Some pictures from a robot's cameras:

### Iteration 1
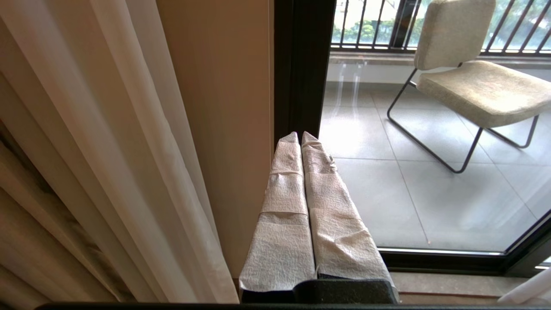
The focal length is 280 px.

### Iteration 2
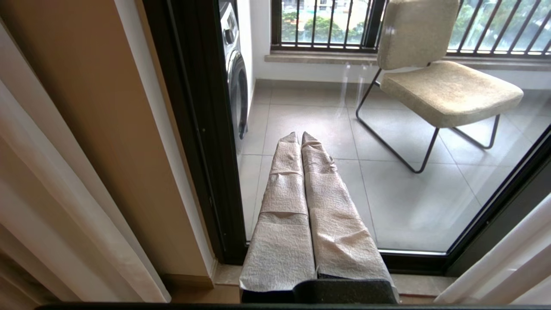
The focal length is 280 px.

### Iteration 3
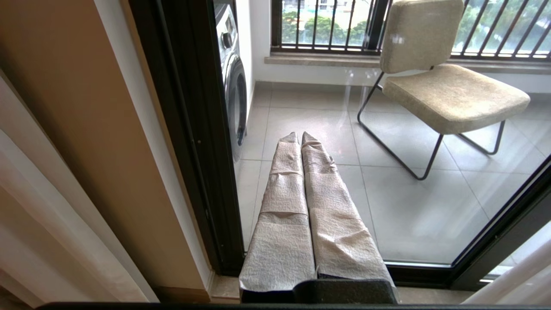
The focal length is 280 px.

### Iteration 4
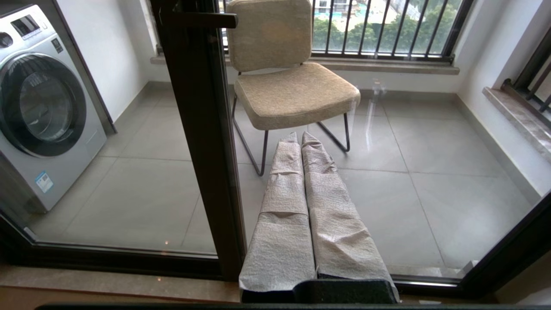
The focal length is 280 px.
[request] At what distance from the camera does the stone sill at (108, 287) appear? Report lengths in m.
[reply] 1.09 m
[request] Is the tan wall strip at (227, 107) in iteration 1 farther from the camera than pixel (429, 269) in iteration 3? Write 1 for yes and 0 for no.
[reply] 0
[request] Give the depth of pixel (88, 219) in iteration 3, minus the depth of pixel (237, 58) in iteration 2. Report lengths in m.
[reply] -0.53 m
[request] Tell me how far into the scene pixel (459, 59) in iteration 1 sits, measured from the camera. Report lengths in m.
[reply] 1.68 m
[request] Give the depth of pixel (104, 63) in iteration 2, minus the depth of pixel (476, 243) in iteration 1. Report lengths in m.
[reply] -0.80 m
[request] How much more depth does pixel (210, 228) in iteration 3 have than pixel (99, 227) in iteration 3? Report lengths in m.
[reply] 0.29 m
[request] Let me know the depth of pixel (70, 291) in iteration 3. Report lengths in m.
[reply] 0.65 m
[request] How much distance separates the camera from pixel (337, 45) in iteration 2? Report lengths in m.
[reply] 1.94 m
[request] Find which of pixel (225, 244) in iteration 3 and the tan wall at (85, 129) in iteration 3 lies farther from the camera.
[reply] pixel (225, 244) in iteration 3
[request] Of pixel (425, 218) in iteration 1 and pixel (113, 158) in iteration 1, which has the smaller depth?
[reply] pixel (113, 158) in iteration 1
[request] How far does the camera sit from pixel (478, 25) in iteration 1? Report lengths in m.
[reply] 1.59 m
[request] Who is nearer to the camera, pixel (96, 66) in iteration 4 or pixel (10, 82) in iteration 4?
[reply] pixel (10, 82) in iteration 4
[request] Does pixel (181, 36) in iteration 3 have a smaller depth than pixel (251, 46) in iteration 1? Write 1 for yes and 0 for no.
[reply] 0
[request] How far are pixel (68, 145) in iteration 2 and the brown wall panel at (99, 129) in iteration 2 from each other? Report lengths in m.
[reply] 0.07 m
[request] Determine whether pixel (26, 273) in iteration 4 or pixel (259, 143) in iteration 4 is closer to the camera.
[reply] pixel (26, 273) in iteration 4
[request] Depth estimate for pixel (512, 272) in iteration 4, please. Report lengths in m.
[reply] 0.85 m
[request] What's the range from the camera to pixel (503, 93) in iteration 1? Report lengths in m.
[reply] 1.47 m
